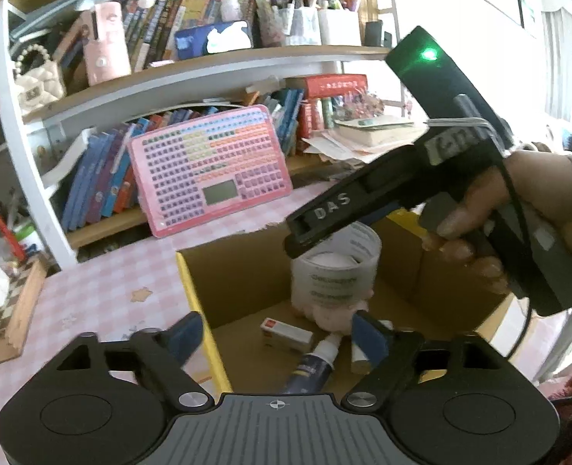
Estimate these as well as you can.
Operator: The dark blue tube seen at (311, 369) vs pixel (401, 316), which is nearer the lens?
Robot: The dark blue tube seen at (311, 369).
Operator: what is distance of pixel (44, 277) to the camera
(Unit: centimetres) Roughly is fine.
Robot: 46 cm.
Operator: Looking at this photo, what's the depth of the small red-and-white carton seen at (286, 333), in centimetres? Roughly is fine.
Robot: 28 cm.
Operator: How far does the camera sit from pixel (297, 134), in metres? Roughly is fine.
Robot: 0.73 m.
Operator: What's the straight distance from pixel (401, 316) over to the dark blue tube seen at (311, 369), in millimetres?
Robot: 142 mm.
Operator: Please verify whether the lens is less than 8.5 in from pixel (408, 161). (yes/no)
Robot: Yes.
